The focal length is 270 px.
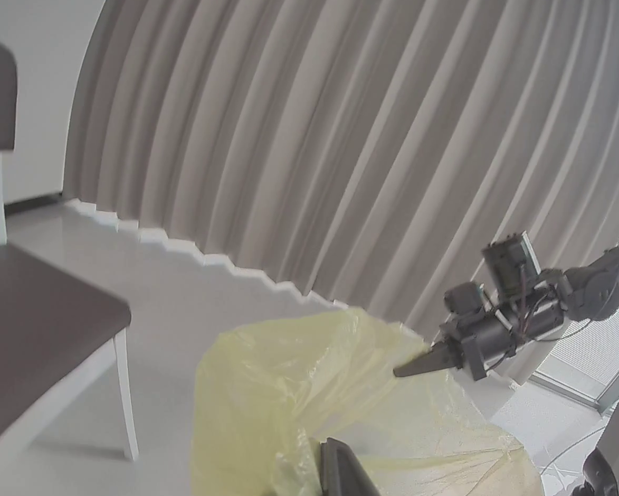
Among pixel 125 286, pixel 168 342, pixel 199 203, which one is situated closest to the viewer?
pixel 168 342

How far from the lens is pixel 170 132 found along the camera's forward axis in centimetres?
139.7

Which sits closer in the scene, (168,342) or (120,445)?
(120,445)

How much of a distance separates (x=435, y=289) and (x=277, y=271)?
874 millimetres

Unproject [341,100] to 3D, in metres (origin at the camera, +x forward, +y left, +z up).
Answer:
(1.224, -0.143, 0.691)

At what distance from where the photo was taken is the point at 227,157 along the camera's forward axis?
4.438ft

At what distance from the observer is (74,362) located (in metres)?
0.232

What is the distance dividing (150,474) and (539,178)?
196.4 cm

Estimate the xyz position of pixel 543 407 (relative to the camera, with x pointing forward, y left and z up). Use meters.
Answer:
(1.271, -1.608, -0.997)

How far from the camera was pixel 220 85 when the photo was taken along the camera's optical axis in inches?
51.76

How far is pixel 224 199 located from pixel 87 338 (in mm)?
1245

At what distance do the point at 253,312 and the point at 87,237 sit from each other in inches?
41.79

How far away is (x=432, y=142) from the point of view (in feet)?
4.093

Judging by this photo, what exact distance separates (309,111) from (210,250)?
90.7 cm

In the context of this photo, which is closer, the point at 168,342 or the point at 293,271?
the point at 168,342

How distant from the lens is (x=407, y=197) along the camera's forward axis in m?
1.332

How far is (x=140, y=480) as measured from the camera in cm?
40.2

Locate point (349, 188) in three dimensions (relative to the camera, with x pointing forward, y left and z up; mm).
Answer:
(1315, -188, 286)

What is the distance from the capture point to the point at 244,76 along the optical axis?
1.285 meters

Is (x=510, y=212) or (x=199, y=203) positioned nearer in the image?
(x=510, y=212)

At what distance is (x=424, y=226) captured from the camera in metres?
1.344

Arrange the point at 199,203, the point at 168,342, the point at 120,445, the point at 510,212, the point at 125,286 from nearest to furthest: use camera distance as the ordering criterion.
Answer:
the point at 120,445 → the point at 168,342 → the point at 125,286 → the point at 510,212 → the point at 199,203

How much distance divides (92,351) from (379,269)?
1.321 meters
